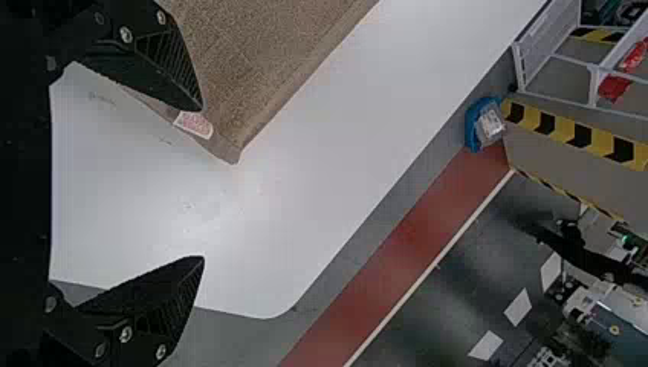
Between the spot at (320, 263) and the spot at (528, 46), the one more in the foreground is the spot at (320, 263).
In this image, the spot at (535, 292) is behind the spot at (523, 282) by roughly 96 cm.
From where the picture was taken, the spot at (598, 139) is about 172 cm away.
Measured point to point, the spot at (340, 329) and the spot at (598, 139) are 194 cm apart.
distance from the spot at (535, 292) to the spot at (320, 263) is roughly 712 cm
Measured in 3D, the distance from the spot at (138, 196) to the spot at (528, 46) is 219 cm.
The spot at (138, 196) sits 26 cm from the camera.
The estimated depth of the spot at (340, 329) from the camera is 235 cm.
